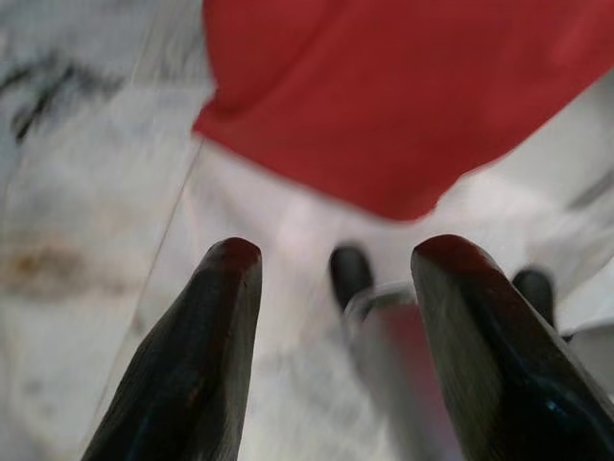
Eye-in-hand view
The additional distance from the camera to pixel [83, 284], beyond pixel [274, 86], is 284 millimetres.
The distance between the lens and pixel [470, 86] is 300 millimetres.
In this image, the depth of pixel [525, 218] is roughly 593 millimetres.
